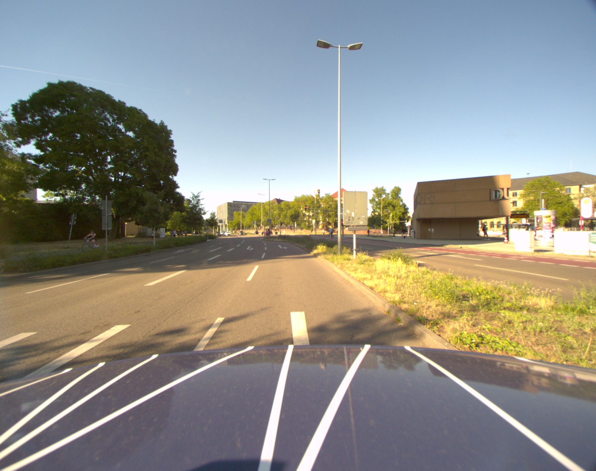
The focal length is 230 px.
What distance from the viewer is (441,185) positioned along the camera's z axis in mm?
28664

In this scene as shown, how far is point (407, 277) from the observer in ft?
25.0

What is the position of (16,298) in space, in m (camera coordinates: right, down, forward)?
(-7.93, 1.76, 6.12)

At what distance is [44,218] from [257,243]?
86.3 ft

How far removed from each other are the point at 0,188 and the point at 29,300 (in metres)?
5.32

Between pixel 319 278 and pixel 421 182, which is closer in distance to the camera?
pixel 319 278

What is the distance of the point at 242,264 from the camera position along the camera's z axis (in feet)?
37.4

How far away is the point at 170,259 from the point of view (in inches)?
581

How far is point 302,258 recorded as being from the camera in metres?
13.2

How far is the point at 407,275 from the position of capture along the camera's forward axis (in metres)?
7.92

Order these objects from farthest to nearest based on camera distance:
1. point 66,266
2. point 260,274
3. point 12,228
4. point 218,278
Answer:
point 12,228 → point 66,266 → point 260,274 → point 218,278

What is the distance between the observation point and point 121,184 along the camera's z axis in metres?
26.5

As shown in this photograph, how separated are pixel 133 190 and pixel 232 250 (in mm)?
14233

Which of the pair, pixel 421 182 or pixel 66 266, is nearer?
pixel 66 266

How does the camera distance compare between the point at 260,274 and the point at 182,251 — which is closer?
the point at 260,274

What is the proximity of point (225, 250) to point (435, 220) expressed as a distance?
2846 cm

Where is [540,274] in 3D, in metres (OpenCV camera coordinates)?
(8.62, 1.40, 8.34)

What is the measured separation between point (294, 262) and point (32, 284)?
1004cm

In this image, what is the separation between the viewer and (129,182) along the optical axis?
26.2 m

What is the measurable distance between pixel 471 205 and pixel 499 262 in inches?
791

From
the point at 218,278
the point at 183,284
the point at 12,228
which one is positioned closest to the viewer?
the point at 183,284

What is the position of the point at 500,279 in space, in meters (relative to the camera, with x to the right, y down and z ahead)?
(6.69, 1.46, 7.75)

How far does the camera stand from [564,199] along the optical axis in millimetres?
77207
